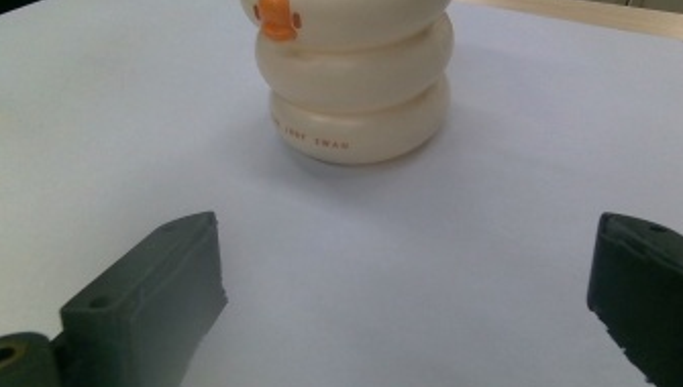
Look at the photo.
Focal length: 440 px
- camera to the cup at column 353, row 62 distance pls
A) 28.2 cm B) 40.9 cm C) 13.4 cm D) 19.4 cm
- D) 19.4 cm
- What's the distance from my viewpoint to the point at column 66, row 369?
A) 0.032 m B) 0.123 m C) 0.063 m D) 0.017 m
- C) 0.063 m
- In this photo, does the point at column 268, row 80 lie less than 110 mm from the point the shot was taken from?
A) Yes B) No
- B) No
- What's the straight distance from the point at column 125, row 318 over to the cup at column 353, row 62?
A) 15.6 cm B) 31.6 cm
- A) 15.6 cm
